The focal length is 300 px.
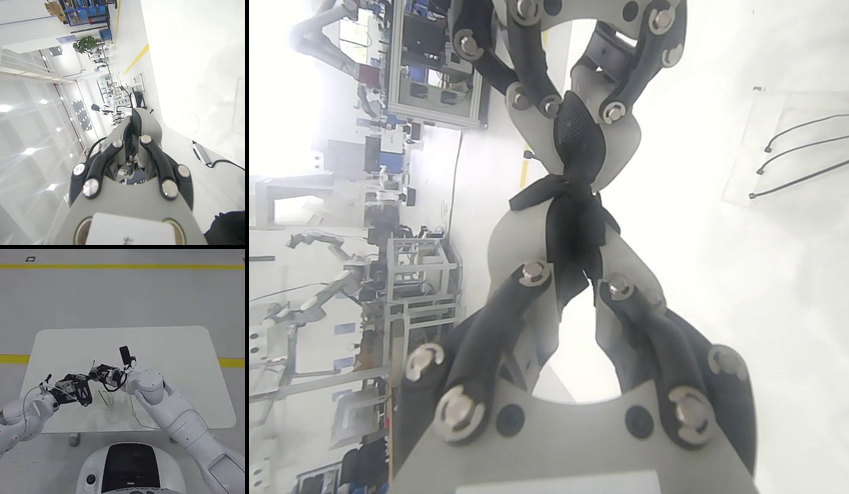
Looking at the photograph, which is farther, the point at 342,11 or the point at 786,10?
the point at 342,11

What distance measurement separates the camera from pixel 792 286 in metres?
0.239

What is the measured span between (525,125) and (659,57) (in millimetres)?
57

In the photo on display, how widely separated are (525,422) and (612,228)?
0.244ft

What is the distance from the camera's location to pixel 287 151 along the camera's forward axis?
525.9 centimetres

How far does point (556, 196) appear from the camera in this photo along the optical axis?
12.4 cm

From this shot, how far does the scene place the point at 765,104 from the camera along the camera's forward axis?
24.3cm

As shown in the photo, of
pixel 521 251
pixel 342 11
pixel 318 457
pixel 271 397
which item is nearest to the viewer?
pixel 521 251

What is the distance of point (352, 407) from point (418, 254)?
5.974ft

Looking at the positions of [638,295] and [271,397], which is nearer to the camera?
[638,295]

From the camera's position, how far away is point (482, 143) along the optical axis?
10.796 ft

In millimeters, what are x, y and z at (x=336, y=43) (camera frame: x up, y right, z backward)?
(2150, -2190, -3098)

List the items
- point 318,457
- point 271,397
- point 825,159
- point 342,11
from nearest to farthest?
point 825,159
point 342,11
point 271,397
point 318,457

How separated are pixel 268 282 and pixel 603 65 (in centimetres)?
584.4

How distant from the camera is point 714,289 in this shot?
304 mm

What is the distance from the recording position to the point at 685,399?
63mm

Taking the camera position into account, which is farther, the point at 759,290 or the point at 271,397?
the point at 271,397

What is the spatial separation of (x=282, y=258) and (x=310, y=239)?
0.787 m

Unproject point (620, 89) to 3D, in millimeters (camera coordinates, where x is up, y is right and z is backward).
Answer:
(61, 28, -106)

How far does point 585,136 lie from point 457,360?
92 millimetres

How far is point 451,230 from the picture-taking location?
183.08 inches

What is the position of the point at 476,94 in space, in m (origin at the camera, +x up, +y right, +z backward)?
(1.604, -0.733, -3.004)

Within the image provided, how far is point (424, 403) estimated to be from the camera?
75mm
